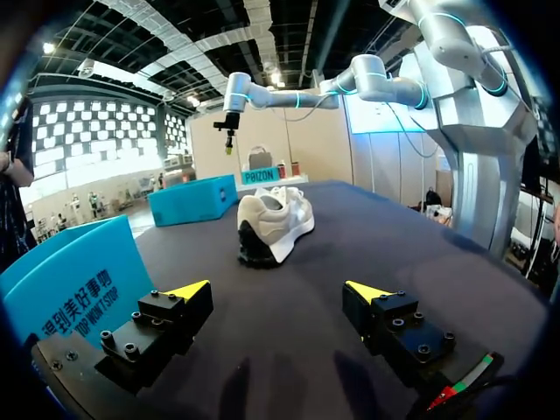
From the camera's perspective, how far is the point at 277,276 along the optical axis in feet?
0.93

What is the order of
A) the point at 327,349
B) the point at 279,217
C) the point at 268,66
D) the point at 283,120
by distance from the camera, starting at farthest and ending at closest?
1. the point at 268,66
2. the point at 283,120
3. the point at 279,217
4. the point at 327,349

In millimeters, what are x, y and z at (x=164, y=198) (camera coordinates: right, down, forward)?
(-436, -62, 613)

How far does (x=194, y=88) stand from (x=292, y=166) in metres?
5.91

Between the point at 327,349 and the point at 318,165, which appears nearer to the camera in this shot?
the point at 327,349

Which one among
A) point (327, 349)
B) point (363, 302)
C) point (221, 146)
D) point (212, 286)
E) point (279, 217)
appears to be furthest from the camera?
point (221, 146)

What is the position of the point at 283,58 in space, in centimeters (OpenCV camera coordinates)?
(17.2, -502.0, 437.5)

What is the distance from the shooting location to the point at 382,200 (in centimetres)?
60.5

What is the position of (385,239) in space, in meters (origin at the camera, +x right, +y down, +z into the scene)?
(0.222, 0.052, 0.337)

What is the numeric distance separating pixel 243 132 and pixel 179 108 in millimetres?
6133

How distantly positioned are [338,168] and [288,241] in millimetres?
2203

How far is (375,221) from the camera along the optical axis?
43.4cm

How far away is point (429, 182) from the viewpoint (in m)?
2.19

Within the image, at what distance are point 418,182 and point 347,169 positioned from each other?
1243 mm

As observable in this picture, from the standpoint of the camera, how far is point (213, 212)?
63.7cm

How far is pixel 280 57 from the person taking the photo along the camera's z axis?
4.35 m

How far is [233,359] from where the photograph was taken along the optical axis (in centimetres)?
14.0

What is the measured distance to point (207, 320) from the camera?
0.20m

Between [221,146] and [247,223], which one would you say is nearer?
[247,223]

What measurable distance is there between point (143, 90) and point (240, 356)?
7.68 metres

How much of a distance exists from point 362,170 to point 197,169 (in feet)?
8.36

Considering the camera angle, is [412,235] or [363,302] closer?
[363,302]

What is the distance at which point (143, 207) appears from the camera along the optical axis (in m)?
5.04
